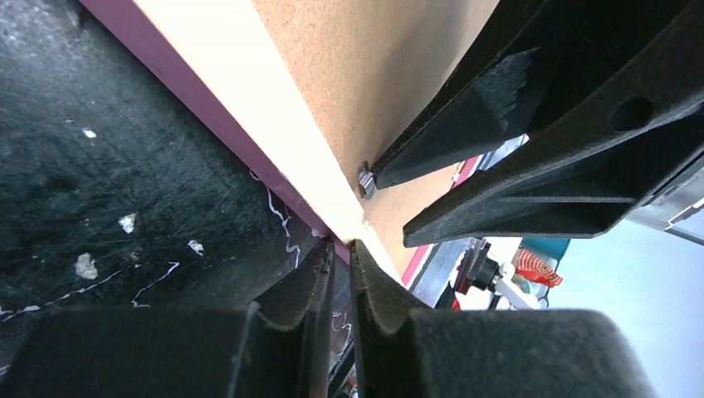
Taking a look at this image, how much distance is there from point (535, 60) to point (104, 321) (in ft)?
0.486

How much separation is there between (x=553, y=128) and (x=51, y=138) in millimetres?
121

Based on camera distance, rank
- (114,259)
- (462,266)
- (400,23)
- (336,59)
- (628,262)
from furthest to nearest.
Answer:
(628,262) → (462,266) → (400,23) → (336,59) → (114,259)

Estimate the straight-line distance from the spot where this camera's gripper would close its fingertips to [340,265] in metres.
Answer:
0.053

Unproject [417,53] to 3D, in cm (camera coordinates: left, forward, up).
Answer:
(-3.0, 14.7, 6.1)

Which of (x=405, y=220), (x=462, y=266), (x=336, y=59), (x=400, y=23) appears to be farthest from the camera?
(x=462, y=266)

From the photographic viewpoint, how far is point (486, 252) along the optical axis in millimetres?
1163

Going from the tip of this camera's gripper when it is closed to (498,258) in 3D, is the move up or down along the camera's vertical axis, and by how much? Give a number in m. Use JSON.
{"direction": "down", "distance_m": 0.173}

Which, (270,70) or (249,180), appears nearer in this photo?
(270,70)

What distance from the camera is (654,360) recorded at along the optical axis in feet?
7.495

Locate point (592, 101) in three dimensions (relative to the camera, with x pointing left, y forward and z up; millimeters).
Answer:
(-69, 99, 28)

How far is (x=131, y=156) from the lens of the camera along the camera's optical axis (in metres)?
0.073

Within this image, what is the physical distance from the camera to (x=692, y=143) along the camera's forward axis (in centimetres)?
10.0

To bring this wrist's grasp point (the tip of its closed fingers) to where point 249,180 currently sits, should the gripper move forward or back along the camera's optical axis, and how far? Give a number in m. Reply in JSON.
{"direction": "back", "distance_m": 0.042}

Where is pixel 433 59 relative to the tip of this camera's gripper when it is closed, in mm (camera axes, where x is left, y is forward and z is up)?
(-43, 14, 83)

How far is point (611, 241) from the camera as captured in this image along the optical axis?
255.6 cm

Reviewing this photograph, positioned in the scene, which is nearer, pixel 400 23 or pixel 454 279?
pixel 400 23

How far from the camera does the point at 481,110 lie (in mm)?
142

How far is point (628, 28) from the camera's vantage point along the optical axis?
0.367 feet

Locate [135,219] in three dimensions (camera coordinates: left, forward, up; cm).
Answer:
(4.7, 8.0, -0.4)

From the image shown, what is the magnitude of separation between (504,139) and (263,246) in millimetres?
119

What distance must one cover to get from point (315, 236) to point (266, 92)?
3.85 inches

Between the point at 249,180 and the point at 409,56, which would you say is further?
the point at 409,56

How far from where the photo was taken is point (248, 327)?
0.120 ft

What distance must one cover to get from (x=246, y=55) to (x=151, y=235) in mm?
50

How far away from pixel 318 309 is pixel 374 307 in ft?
0.051

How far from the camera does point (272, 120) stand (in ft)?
0.247
